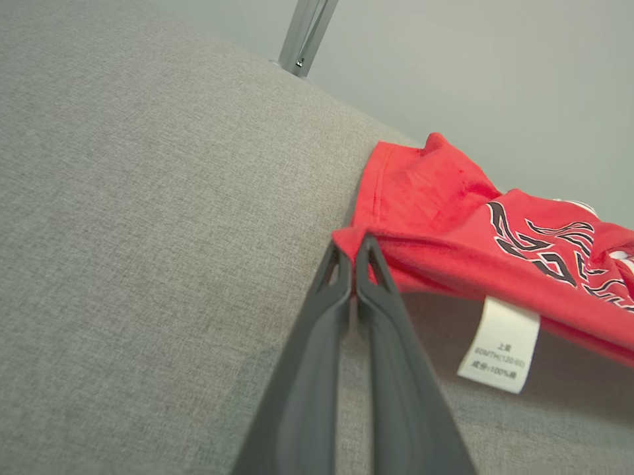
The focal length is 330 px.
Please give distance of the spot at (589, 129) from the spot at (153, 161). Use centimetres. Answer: 78.7 centimetres.
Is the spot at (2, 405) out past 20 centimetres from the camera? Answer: No.
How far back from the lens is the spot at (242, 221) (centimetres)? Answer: 19.4 centimetres.
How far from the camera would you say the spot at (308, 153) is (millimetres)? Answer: 260 millimetres.
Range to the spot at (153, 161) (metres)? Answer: 0.197 metres.
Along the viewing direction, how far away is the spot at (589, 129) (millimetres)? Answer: 598 millimetres.
